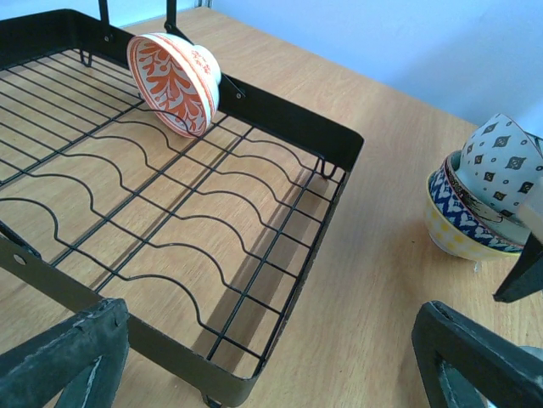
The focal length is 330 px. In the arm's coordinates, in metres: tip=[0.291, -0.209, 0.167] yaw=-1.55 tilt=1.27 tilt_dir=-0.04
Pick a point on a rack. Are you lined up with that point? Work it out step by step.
Rack: pixel (327, 140)
Spot straight below the gripper: below the image
Error right in the image ≈ 0.089 m
Error up in the image ≈ 0.290 m
Image right, in the arm's axes = (cos(yaw), sin(yaw)) = (cos(-1.55), sin(-1.55)) = (0.021, -1.000)
Image up, in the arm's axes = (-sin(yaw), cos(yaw)) = (1.000, 0.021)
Move = error right × image right + error up × image up = 0.089 × (0.021, -1.000) + 0.290 × (1.000, 0.021) = (0.292, -0.083) m
New position = tip + move = (0.291, -0.209) + (0.292, -0.083) = (0.583, -0.292) m
Length of the move = √(0.292² + (-0.083)²) = 0.304 m
Lined up (within 0.02 m)? 0.304 ≥ 0.02, so no
